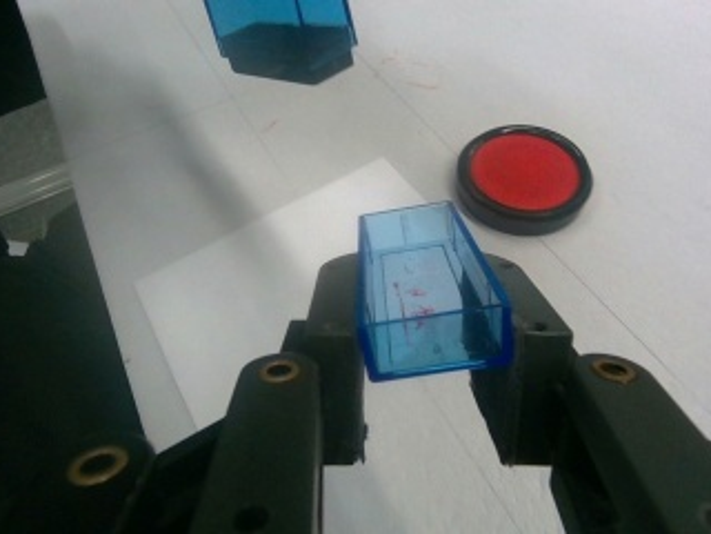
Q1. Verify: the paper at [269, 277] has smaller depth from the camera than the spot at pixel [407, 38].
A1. Yes

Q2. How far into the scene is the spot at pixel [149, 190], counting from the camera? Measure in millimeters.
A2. Looks like 274 millimeters.

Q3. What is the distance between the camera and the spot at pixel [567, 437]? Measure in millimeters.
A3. That's 69 millimeters.

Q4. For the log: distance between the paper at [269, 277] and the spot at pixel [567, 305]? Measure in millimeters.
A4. The distance is about 140 millimeters.

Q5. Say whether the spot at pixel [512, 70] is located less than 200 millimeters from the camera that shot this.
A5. No

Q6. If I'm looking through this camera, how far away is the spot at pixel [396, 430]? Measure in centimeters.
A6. It's roughly 19.2 centimeters from the lens.

